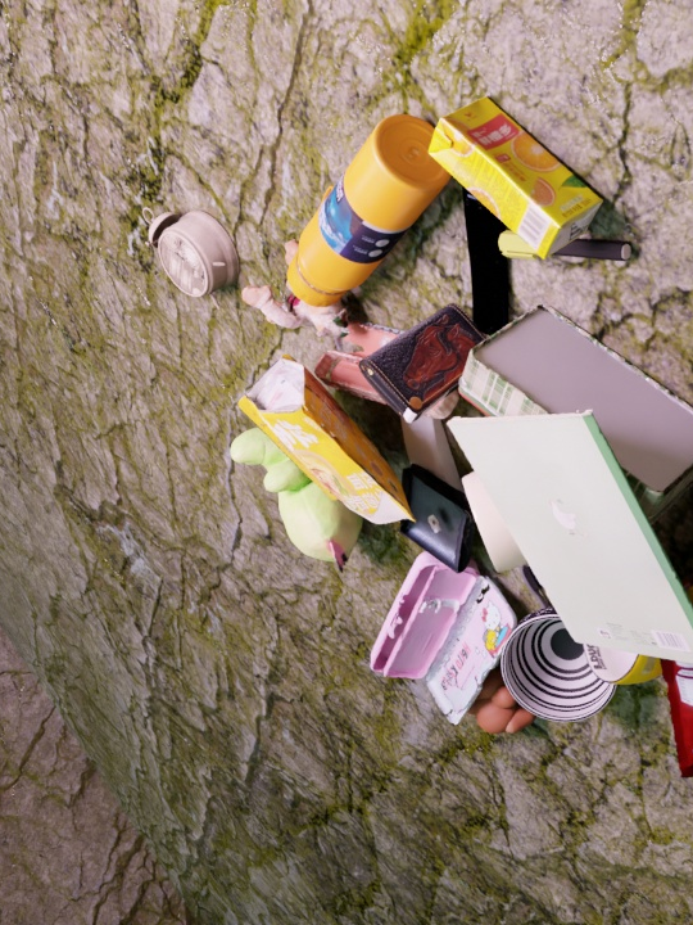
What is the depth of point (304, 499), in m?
1.324
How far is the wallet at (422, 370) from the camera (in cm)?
107.8
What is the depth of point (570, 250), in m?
0.960
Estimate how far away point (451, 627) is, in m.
1.312
